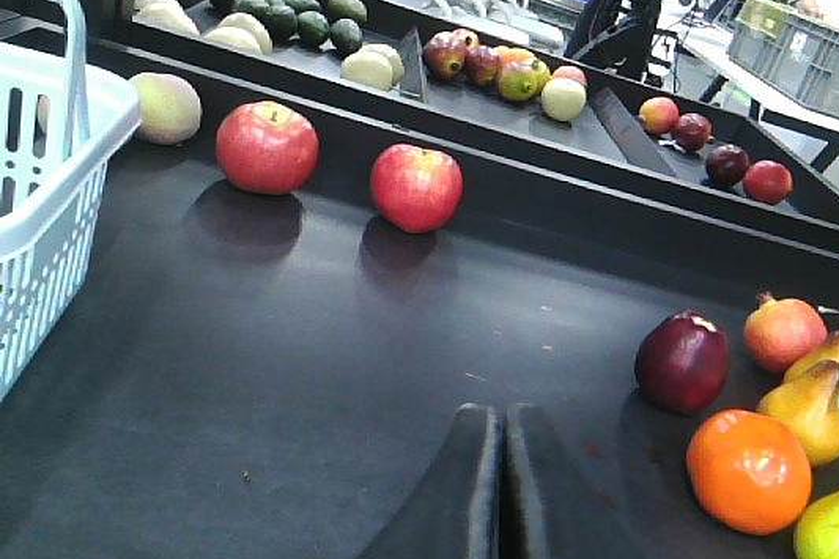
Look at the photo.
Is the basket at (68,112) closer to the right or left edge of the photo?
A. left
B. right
A
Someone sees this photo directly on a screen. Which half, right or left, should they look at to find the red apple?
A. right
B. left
B
